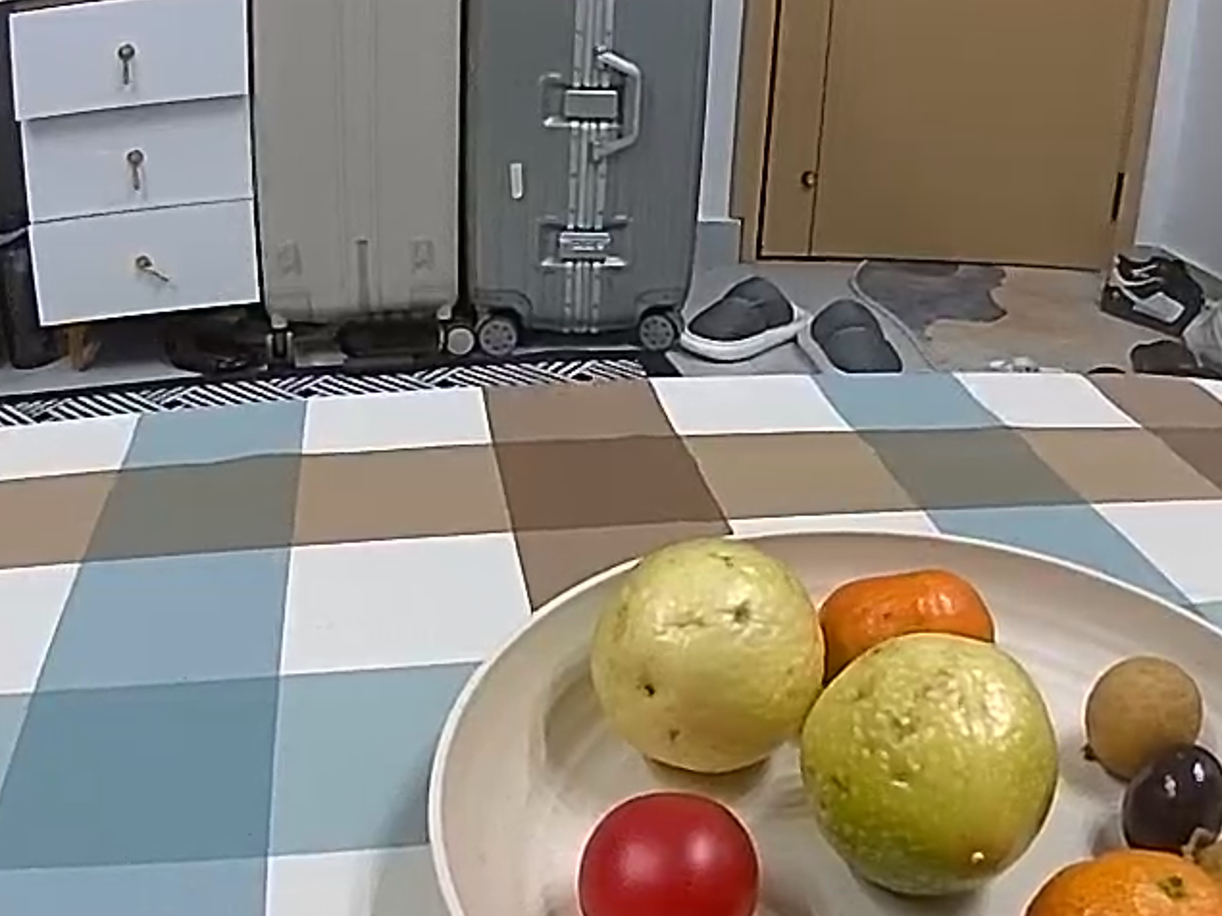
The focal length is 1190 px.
> If columns are counted from the image's right edge, is the yellowish fruit @ (707,637)'s column number minus the tan fruit @ (1145,707)'s positive or negative?
positive
> From the viewpoint of someone standing in front of the camera but facing away from the lens, on which side, right or left, does the yellowish fruit @ (707,637) sit relative to the greener speckled fruit @ (932,741)?
left
> If the greener speckled fruit @ (932,741) tows the tan fruit @ (1145,707) behind it, which way is the pair heading in the image, right or left?
left
